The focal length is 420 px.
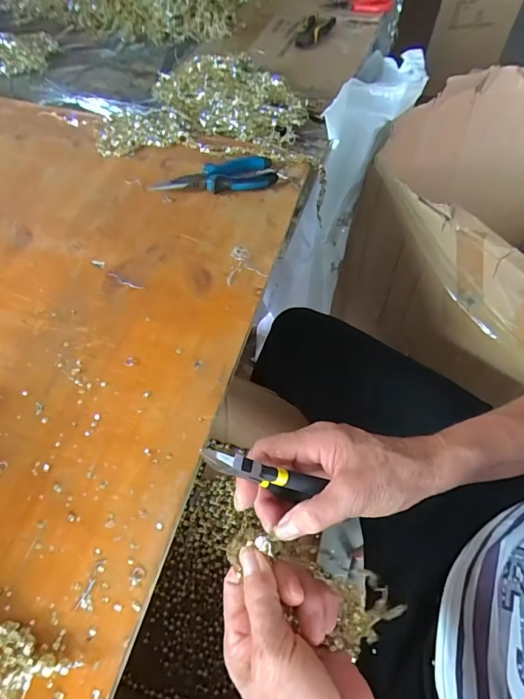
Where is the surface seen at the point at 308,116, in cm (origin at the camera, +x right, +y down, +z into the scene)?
(6.9, -34.8, 62.7)

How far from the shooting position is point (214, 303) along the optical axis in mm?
431

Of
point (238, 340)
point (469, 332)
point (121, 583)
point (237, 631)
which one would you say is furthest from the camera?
point (469, 332)

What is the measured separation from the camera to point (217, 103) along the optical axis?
1.942 feet

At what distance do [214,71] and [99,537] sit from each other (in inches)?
24.62

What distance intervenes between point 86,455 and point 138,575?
104mm

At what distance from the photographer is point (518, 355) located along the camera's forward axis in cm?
54.5

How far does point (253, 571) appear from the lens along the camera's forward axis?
0.836 feet

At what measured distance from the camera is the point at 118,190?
52.3 centimetres

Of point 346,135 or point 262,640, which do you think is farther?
point 346,135

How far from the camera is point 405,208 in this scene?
25.19 inches

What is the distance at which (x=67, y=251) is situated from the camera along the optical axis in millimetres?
466

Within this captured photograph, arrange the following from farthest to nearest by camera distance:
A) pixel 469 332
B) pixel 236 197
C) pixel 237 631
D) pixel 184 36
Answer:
pixel 184 36
pixel 469 332
pixel 236 197
pixel 237 631

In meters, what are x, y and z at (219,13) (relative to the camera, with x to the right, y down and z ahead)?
(-0.076, -0.597, 0.746)

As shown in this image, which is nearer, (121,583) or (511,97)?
(121,583)

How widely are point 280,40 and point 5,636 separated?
90.7cm

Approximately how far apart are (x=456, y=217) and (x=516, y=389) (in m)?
0.241

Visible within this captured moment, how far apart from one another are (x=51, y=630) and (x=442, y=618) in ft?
0.964

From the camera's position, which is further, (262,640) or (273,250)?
(273,250)

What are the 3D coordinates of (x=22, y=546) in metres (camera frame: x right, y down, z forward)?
(-0.174, 0.143, 0.305)

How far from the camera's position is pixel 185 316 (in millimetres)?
421

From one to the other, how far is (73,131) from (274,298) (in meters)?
0.473

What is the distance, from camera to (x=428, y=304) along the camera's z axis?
2.153 ft
